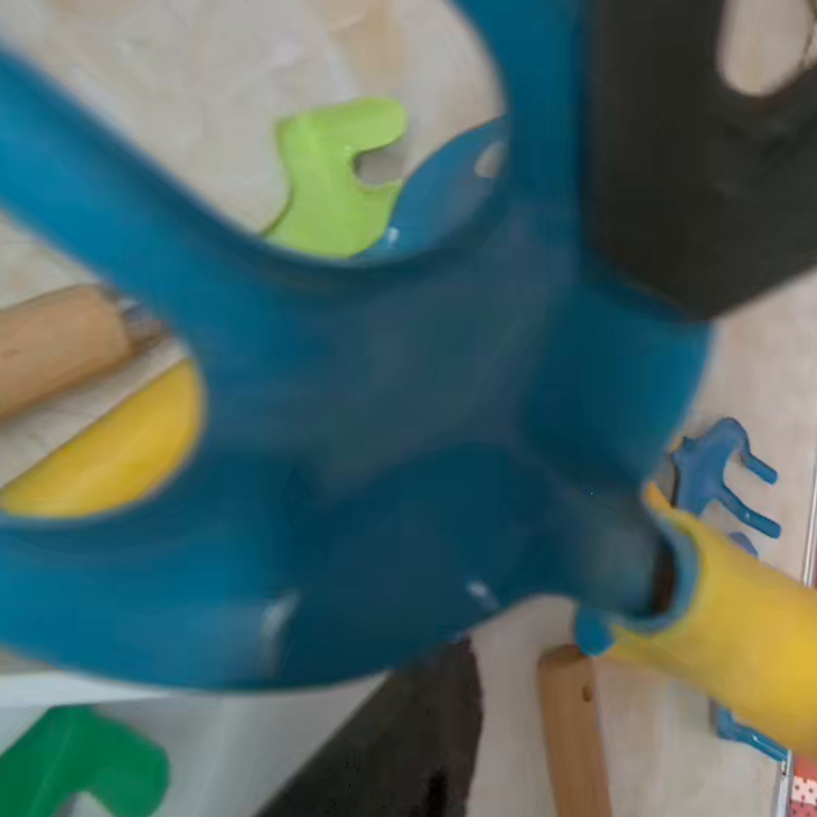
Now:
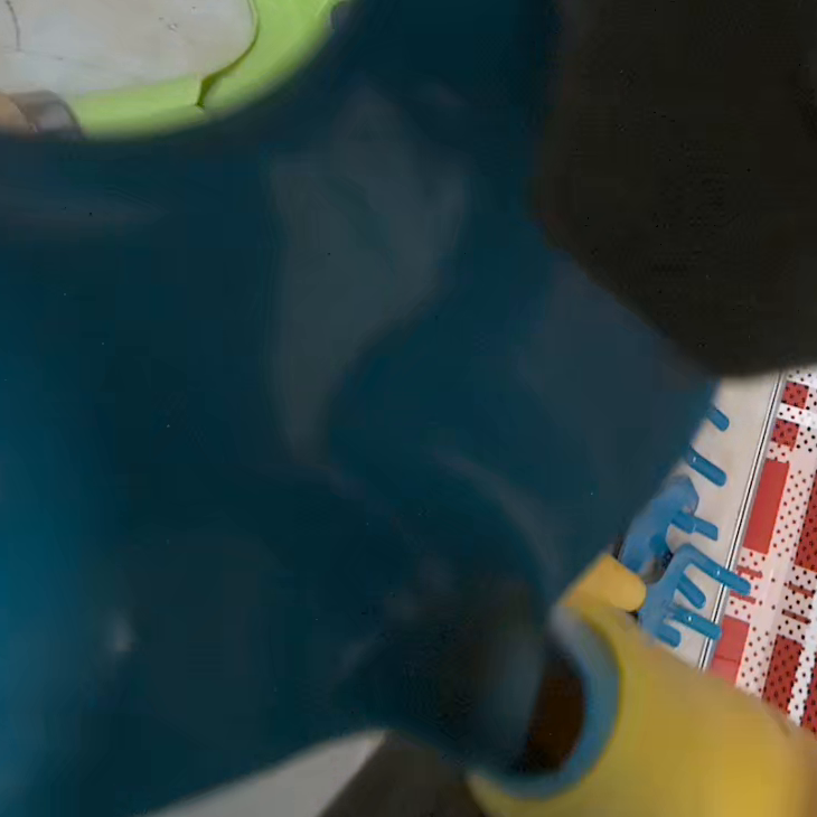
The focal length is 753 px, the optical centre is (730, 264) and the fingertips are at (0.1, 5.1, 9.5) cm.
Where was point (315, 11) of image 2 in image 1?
[338, 163]
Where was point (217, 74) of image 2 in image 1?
[263, 233]
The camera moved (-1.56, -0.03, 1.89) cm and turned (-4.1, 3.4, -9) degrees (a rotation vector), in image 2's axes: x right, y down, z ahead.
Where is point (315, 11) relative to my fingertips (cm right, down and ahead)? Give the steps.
In image 1: (338, 163)
Lens distortion: small, but non-square pixels can throw off triangulation
Depth: about 23.3 cm
Right of the camera: about -12.9 cm
Down from the camera: about -7.3 cm
From the fingertips = (right, down, depth) - fingertips = (-12.9, -7.3, 23.3) - (0.1, 5.1, 9.5) = (-13.0, -12.4, 13.8) cm
Between the fingers? no
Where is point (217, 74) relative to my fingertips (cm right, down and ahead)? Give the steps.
In image 1: (263, 233)
Lens distortion: small, but non-square pixels can throw off triangulation
Depth: about 21.9 cm
Right of the camera: about -15.0 cm
Down from the camera: about -5.2 cm
From the fingertips = (right, down, depth) - fingertips = (-15.0, -5.2, 21.9) - (0.1, 5.1, 9.5) = (-15.1, -10.3, 12.4) cm
Between the fingers? no
